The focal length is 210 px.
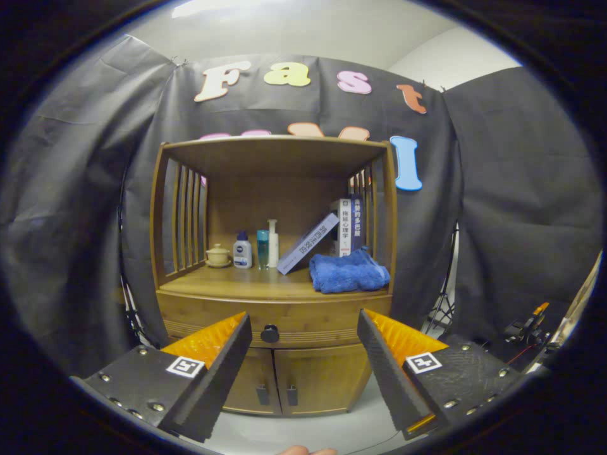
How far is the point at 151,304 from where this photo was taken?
67.7 cm

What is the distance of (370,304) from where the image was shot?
1.324ft

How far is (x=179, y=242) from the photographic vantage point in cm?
54.5

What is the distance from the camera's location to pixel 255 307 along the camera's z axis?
387 mm

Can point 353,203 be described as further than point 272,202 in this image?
No

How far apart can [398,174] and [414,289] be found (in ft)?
2.175

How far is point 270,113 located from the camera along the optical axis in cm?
75.0

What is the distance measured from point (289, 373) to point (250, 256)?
1.446ft

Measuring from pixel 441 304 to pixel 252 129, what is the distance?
1635 millimetres

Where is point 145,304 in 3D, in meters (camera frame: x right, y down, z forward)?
(-0.720, 0.388, 0.672)

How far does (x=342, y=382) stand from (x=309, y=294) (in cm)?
39.6

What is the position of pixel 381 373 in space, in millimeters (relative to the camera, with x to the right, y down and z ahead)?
(40, 86, 76)

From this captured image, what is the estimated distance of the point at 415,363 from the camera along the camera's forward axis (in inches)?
2.42

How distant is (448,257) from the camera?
3.139 ft

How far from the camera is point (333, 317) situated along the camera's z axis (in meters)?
0.403

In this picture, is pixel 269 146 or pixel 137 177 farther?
pixel 137 177

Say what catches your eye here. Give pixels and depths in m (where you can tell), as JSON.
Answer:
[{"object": "drawer", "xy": [308, 321], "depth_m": 0.400}, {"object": "small lidded pot", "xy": [217, 254], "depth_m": 0.636}, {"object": "wooden cabinet", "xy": [275, 391]}, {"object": "folded blue towel", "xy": [348, 272], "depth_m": 0.422}, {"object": "leaning book", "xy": [308, 243], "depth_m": 0.600}]

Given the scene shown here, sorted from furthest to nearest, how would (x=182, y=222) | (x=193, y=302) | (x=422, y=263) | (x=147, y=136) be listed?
(x=422, y=263), (x=147, y=136), (x=182, y=222), (x=193, y=302)
